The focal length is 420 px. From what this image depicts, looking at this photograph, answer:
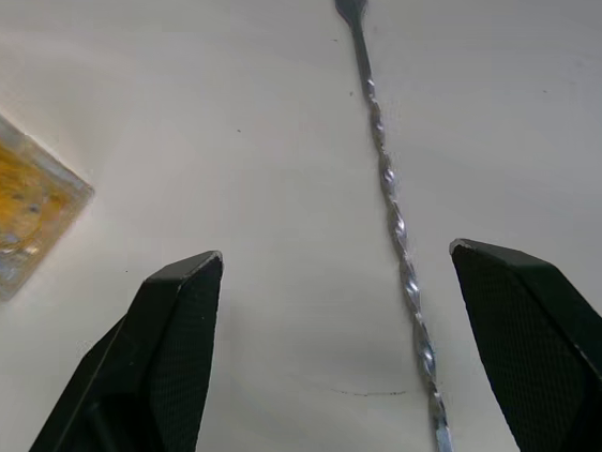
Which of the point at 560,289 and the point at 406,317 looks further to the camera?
the point at 406,317

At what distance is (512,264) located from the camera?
0.08 meters

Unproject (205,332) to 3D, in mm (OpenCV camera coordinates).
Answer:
(-19, 21, 83)

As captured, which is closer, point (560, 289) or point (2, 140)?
point (560, 289)

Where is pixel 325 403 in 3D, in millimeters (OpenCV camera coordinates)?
(7, 51, 122)

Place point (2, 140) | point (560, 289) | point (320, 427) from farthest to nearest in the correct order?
point (2, 140) → point (320, 427) → point (560, 289)

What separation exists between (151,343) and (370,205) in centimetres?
9.7

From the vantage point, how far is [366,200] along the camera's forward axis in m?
0.14

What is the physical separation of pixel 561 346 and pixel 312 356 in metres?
0.08

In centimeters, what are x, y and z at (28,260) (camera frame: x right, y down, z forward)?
(-9.7, 1.2, 15.0)

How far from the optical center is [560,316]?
63 mm

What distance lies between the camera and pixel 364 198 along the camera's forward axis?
14.5cm

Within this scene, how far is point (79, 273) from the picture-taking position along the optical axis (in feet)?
0.48

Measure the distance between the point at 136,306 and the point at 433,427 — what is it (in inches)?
3.64

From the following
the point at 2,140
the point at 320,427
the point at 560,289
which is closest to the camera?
the point at 560,289

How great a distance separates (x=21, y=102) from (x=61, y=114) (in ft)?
0.07

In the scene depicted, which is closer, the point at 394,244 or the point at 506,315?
the point at 506,315

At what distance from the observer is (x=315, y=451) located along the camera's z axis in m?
0.12

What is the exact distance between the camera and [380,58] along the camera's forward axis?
0.539 feet

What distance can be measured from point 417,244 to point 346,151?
4.1cm

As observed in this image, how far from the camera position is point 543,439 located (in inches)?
2.58

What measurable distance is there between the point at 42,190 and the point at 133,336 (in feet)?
0.36

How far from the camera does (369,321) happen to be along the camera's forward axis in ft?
0.43
